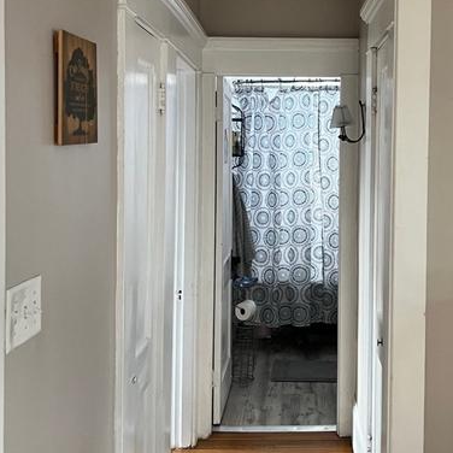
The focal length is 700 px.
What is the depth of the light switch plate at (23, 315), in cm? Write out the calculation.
Edges: (38, 275), (7, 353)
Actual span ≈ 16.3 cm
Span in pixels = √((38 − 7)² + (353 − 275)²) = 84 px
Distance from the camera = focal length × actual span ÷ span in pixels = 700 × 16.3 ÷ 84 = 135.8 cm
